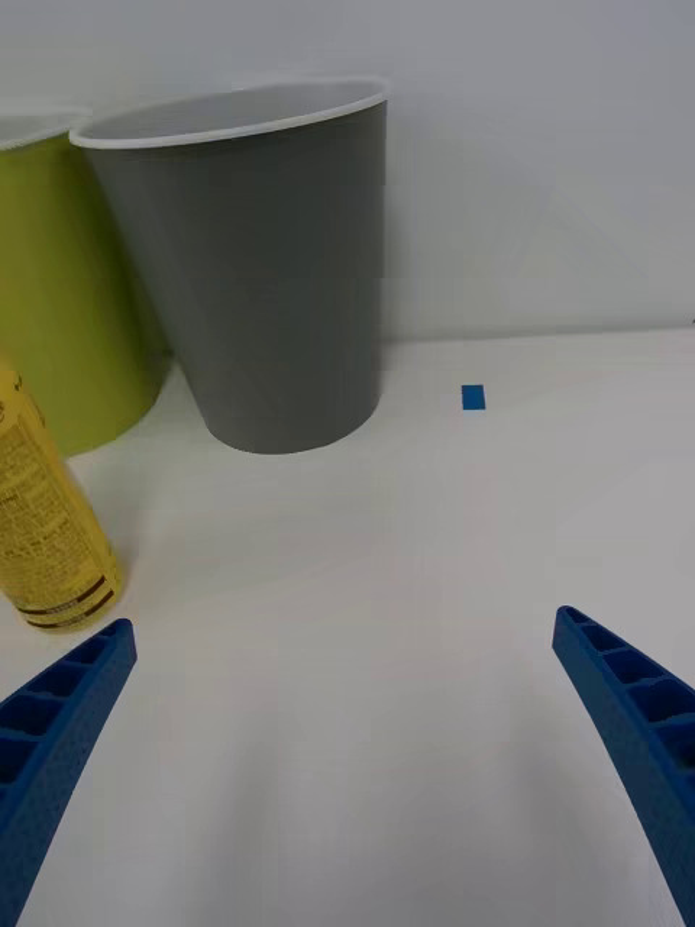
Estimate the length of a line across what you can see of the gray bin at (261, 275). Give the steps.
True size ≈ 28.6 cm
Opposite edges: (225, 92), (279, 453)
Apparent size = √((279 - 225)² + (453 - 92)²) = 365 px
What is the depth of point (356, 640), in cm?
31.7
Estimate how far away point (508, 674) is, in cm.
29.3
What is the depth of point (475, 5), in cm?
39.6
